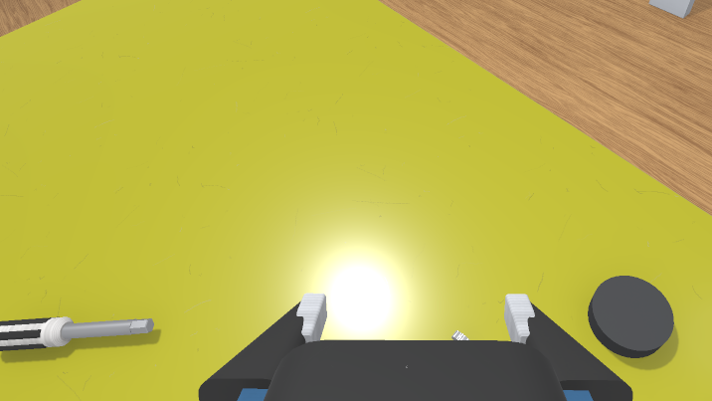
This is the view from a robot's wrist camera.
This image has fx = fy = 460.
Is the gripper going to be short of the cap at (630, 316) even after moving 5 cm in the direction it points? (Y/N)
Y

Wrist camera view: which way, up or down, to aim the gripper at the spot at pixel (277, 123)?
up

Exercise: find the lateral displacement from the fingertips to the cap at (630, 316).
right by 11.4 cm

How far ahead of your fingertips is the screwdriver at (59, 331), counting only the way the gripper faces?
9.8 cm

How much does the wrist need to advance for the fingertips to be even with the spot at pixel (277, 123)?
23.9 cm

How much up-down offset separates the screwdriver at (59, 331) from the TCP's approach line in the tool frame?
down by 8.4 cm

Say which of the spot at pixel (378, 247) and the spot at pixel (102, 216) is closer to the gripper's fingertips.
the spot at pixel (378, 247)

